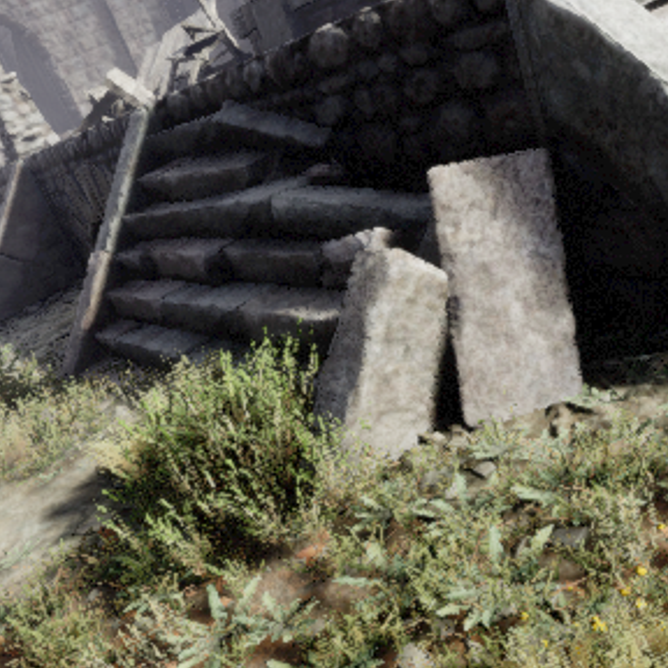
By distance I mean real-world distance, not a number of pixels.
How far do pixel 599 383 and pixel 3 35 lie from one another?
4216 cm

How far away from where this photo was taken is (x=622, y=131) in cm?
308

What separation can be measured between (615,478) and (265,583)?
50.5 inches

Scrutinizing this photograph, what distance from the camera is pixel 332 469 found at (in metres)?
2.77

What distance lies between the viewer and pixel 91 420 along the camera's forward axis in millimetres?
4939

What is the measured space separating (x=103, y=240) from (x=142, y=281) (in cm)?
58

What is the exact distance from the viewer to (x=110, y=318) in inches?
240

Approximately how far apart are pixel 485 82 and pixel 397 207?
26.1 inches

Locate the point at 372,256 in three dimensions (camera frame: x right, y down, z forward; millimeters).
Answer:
(163, -302, 3149)

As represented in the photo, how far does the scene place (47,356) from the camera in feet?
23.1

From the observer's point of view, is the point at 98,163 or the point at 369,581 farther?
the point at 98,163

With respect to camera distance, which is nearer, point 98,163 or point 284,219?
point 284,219

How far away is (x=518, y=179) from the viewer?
126 inches

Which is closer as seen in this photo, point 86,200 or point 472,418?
point 472,418

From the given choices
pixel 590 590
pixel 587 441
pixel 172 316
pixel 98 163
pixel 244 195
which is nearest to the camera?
pixel 590 590

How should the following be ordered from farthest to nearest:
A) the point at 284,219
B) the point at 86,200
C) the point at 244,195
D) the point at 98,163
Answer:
the point at 86,200
the point at 98,163
the point at 244,195
the point at 284,219

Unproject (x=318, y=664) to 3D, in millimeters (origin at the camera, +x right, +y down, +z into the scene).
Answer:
(-42, 940, 1996)

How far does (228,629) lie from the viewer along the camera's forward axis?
7.91 feet

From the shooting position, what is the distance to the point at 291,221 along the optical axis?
413cm

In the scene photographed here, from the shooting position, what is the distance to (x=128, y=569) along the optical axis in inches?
110

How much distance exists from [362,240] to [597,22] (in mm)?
1254

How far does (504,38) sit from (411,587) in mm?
2322

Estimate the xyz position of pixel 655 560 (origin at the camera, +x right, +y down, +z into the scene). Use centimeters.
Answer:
(94, 66, 207)
